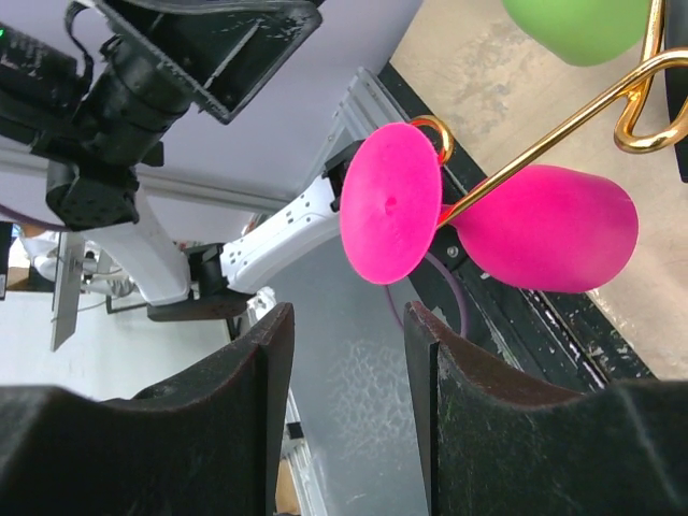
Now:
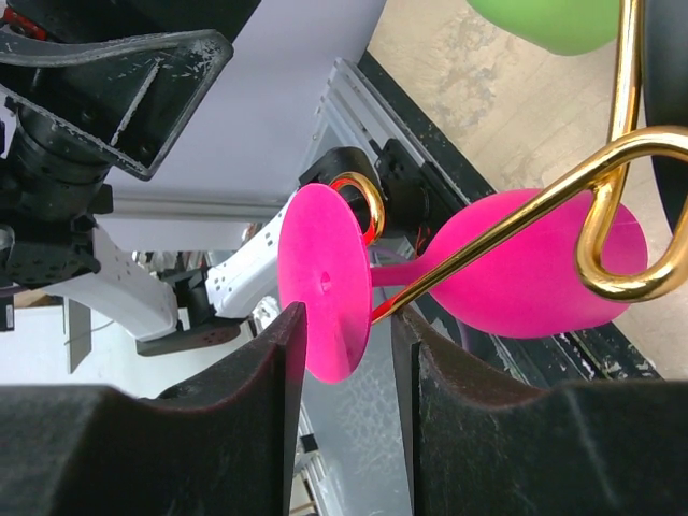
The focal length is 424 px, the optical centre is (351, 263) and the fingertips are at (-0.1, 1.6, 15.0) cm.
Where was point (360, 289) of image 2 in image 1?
[426, 207]
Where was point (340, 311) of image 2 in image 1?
[403, 225]
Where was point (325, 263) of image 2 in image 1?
[395, 188]
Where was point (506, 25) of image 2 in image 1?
[534, 32]
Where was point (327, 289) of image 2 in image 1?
[391, 211]
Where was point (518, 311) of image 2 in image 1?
[532, 263]
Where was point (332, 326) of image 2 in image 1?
[397, 236]
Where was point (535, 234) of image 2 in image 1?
[553, 194]
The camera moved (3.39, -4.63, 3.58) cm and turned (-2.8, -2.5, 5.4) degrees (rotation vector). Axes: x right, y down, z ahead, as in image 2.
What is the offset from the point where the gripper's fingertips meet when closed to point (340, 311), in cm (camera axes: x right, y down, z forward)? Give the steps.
Match in image 1: (403, 225)
Lens distortion: small
Without the rotation = (403, 225) rotated by (2.8, 2.5, -5.4) degrees = (417, 198)
Disparity in y = 198 − 311 = -113 px
Pixels from centre = 198 − 263 = -65 px
Depth = (focal length × move down − pixels from centre × move ahead) / disparity = (424 × (-4.63) − (-65) × 3.58) / (-113) = (-1963.12 − (-232.7)) / (-113) = -1730.42 / (-113) = 15.3 cm
Right of the camera = (x − centre x) × depth / focal length = (340 − 351) × 15.3 / 424 = -0.4 cm
Down from the camera = (y − centre y) × depth / focal length = (311 − 263) × 15.3 / 424 = 1.7 cm
From the fingertips = (right, down, depth) − fingertips = (-0.4, 1.7, 15.3) − (-0.1, 1.6, 15.0) = (-0.3, 0.1, 0.3) cm
Between the fingers? yes
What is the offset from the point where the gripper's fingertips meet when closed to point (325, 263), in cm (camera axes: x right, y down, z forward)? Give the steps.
Match in image 1: (395, 188)
Lens distortion: small
Without the rotation = (395, 188) rotated by (2.8, 2.5, -5.4) degrees = (406, 161)
Disparity in y = 161 − 263 = -102 px
Pixels from centre = 161 − 263 = -102 px
Depth = (focal length × move down − pixels from centre × move ahead) / disparity = (424 × (-4.63) − (-102) × 3.58) / (-102) = (-1963.12 − (-365.16)) / (-102) = -1597.96 / (-102) = 15.7 cm
Right of the camera = (x − centre x) × depth / focal length = (325 − 351) × 15.7 / 424 = -1.0 cm
Down from the camera = (y − centre y) × depth / focal length = (263 − 263) × 15.7 / 424 = 0.0 cm
From the fingertips = (right, down, depth) − fingertips = (-1.0, 0.0, 15.7) − (-0.1, 1.6, 15.0) = (-0.9, -1.6, 0.7) cm
Between the fingers? no
